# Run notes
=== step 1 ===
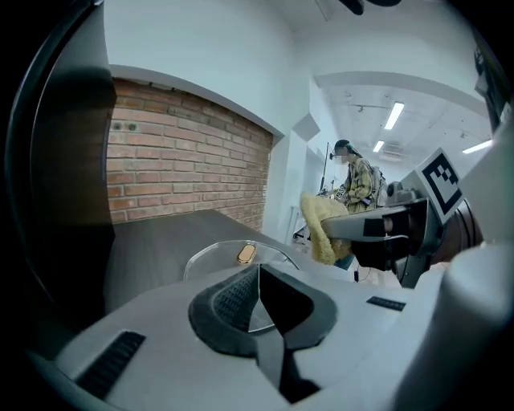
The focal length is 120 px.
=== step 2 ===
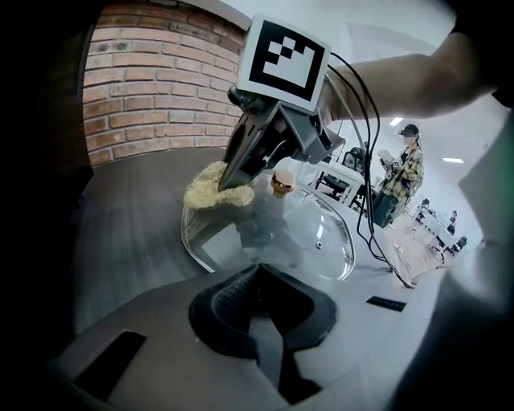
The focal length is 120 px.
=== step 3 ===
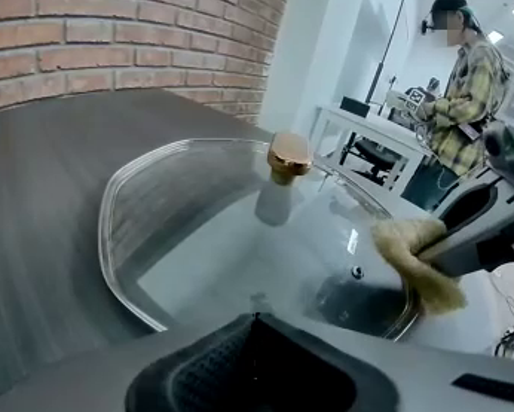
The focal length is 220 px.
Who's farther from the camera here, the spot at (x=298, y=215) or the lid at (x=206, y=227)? spot at (x=298, y=215)
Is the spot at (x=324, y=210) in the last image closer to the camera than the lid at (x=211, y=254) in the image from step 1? Yes
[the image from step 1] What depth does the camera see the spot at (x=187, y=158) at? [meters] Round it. 0.60
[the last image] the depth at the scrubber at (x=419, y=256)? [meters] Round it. 0.15
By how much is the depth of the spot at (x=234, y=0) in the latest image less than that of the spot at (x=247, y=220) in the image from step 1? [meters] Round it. 0.51
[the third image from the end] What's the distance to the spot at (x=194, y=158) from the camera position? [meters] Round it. 0.62
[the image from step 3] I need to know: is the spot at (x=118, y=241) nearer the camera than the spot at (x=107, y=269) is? No
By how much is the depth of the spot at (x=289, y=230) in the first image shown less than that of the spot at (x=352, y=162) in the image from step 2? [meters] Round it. 0.41
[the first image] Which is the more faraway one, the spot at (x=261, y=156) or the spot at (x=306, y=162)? spot at (x=306, y=162)
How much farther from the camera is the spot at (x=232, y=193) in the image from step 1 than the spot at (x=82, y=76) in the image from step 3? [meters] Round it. 0.51
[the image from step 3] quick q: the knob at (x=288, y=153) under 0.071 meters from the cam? No
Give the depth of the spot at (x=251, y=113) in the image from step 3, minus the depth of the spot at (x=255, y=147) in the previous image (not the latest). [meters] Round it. 0.93
